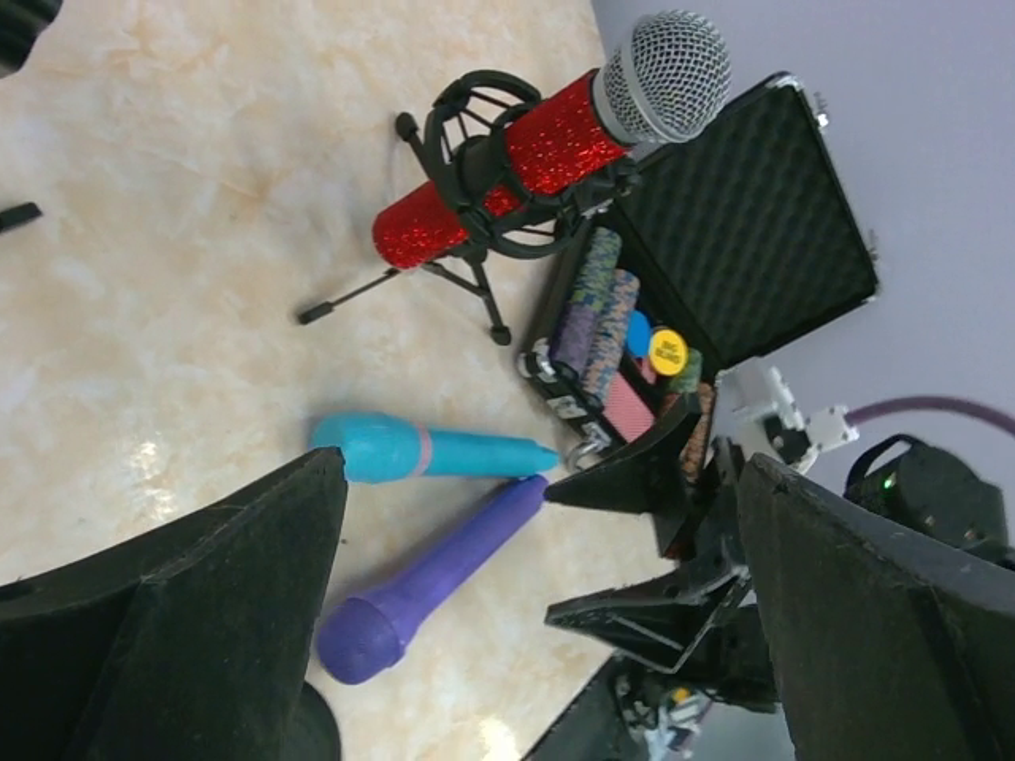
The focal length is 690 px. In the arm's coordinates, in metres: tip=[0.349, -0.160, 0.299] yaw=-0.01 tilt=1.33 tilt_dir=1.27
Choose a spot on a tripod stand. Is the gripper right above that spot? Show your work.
Tripod stand: at (465, 165)
Where the gripper would land: (87, 543)
Error right in the image ≈ 0.084 m
Error up in the image ≈ 0.183 m
Image right, in the arm's axes = (cos(yaw), sin(yaw)) = (cos(-0.01), sin(-0.01)) = (1.000, -0.010)
Image up, in the arm's axes = (-sin(yaw), cos(yaw)) = (0.010, 1.000)
Move = error right × image right + error up × image up = 0.084 × (1.000, -0.010) + 0.183 × (0.010, 1.000) = (0.086, 0.182) m
Target = tip + move = (0.349, -0.160) + (0.086, 0.182) = (0.435, 0.022) m
Distance to move = √(0.086² + 0.182²) = 0.201 m
Lined up (within 0.02 m)? 0.201 ≥ 0.02, so no
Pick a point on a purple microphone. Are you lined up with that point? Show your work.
Purple microphone: at (367, 633)
Where the gripper would land: (87, 543)
Error right in the image ≈ 0.139 m
Error up in the image ≈ -0.041 m
Image right, in the arm's axes = (cos(yaw), sin(yaw)) = (cos(-0.01), sin(-0.01)) = (1.000, -0.010)
Image up, in the arm's axes = (-sin(yaw), cos(yaw)) = (0.010, 1.000)
Move = error right × image right + error up × image up = 0.139 × (1.000, -0.010) + (-0.041) × (0.010, 1.000) = (0.139, -0.042) m
Target = tip + move = (0.349, -0.160) + (0.139, -0.042) = (0.488, -0.202) m
Distance to move = √(0.139² + (-0.042)²) = 0.145 m
Lined up (within 0.02 m)? 0.145 ≥ 0.02, so no
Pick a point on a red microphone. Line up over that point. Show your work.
Red microphone: at (647, 99)
Where the gripper would land: (87, 543)
Error right in the image ≈ 0.084 m
Error up in the image ≈ 0.164 m
Image right, in the arm's axes = (cos(yaw), sin(yaw)) = (cos(-0.01), sin(-0.01)) = (1.000, -0.010)
Image up, in the arm's axes = (-sin(yaw), cos(yaw)) = (0.010, 1.000)
Move = error right × image right + error up × image up = 0.084 × (1.000, -0.010) + 0.164 × (0.010, 1.000) = (0.086, 0.163) m
Target = tip + move = (0.349, -0.160) + (0.086, 0.163) = (0.435, 0.003) m
Distance to move = √(0.086² + 0.163²) = 0.184 m
Lined up already (within 0.02 m)? 0.184 ≥ 0.02, so no
